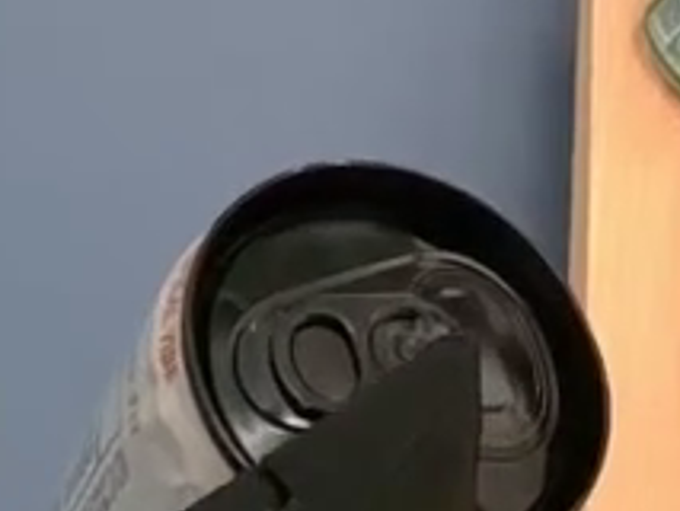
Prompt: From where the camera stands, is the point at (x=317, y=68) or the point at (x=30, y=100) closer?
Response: The point at (x=30, y=100) is nearer.

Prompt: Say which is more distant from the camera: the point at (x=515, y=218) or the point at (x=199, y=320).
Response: Farther: the point at (x=515, y=218)

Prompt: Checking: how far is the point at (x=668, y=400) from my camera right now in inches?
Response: Its depth is about 11.0 inches.

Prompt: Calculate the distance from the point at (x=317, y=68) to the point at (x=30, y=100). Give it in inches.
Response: Around 3.9 inches, point to point.

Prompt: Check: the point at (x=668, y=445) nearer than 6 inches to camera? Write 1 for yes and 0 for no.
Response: 0

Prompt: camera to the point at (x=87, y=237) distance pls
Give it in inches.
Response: It's 11.5 inches away.

